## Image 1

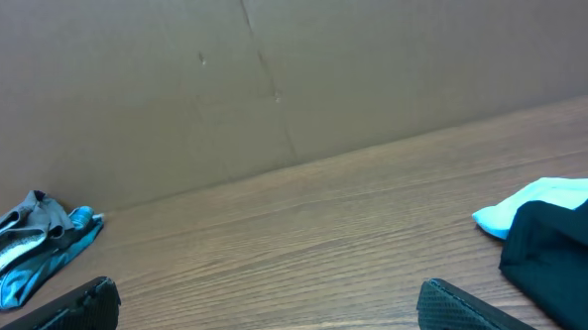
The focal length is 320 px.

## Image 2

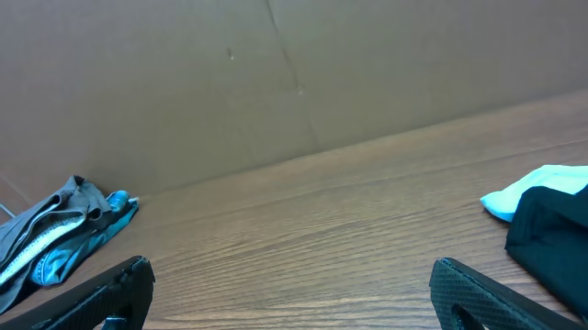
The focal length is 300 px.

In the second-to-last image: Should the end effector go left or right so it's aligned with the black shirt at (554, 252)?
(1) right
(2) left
1
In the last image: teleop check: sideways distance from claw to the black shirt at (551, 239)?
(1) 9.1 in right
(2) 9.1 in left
1
